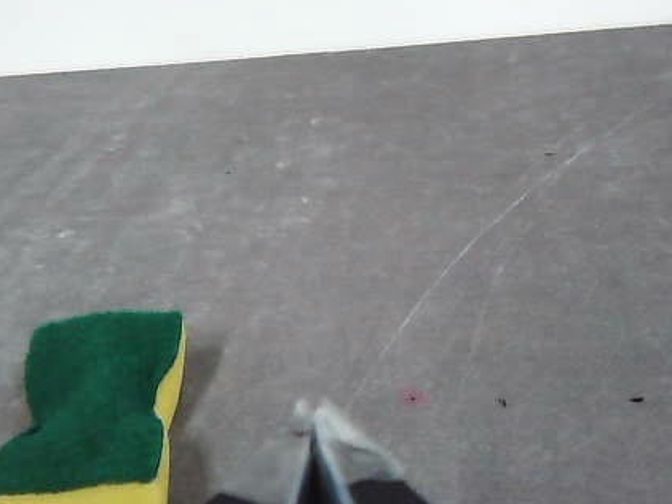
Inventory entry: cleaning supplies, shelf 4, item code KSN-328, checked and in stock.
Does the spot at pixel (66, 401) appear deeper in the image than the spot at pixel (648, 104)? (Y/N)
N
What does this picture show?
A green and yellow sponge lies on a scuffed grey surface, with the blurry tips of a gripper at the bottom edge.
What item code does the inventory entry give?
KSN-328
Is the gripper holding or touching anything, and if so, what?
Nothing that can be seen
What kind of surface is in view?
It is a flat grey surface with scratches, pale scuffs and a few small dark marks.
